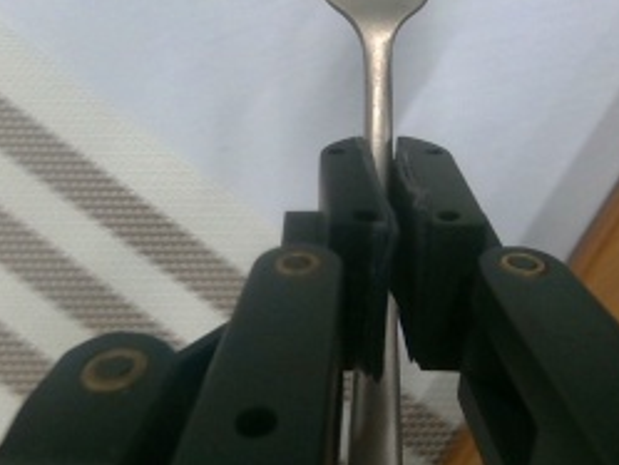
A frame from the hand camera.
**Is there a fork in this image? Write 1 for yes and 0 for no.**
1

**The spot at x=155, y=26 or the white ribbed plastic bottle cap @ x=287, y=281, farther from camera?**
This image doesn't seem to have a white ribbed plastic bottle cap in it.

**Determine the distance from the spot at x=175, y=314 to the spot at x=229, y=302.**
14 mm.

